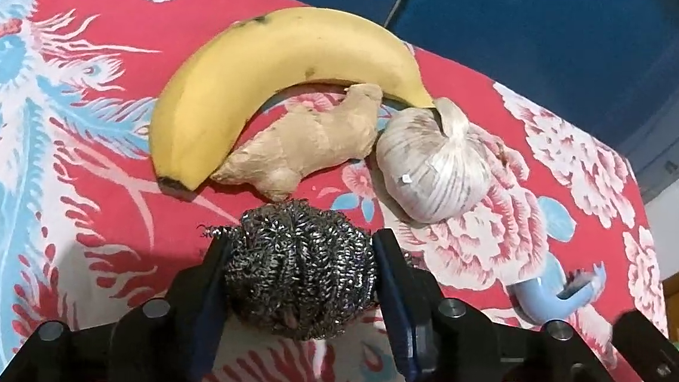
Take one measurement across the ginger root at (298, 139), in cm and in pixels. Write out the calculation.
Real span ≈ 2.5 cm
Edges: (285, 114), (315, 170)
Apparent span = √((315 - 285)² + (170 - 114)²) = 64 px
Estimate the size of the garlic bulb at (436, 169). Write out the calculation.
Real span ≈ 5.2 cm
Edges: (399, 112), (465, 212)
Apparent span = √((465 - 399)² + (212 - 112)²) = 120 px
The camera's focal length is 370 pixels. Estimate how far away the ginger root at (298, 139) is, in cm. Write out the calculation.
Distance = focal length · real span / apparent span = 370 · 2.5 / 64 = 14.5 cm
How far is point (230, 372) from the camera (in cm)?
10.3
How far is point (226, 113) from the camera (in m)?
0.13
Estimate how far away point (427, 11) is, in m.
0.37
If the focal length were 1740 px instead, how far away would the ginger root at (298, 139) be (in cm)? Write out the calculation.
Distance = focal length · real span / apparent span = 1740 · 2.5 / 64 = 68.0 cm
